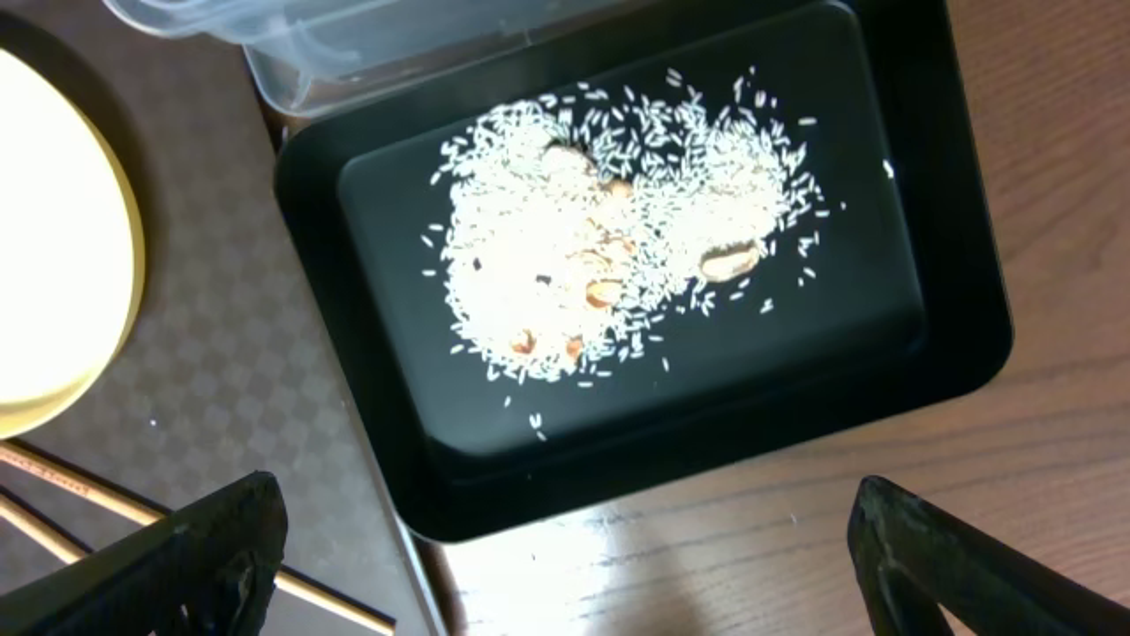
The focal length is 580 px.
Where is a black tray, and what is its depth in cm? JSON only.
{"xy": [876, 341], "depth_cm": 27.4}
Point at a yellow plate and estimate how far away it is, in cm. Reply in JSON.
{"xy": [73, 248], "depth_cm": 27.0}
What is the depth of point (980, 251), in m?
0.235
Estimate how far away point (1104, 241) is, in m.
0.267
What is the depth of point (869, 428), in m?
0.283
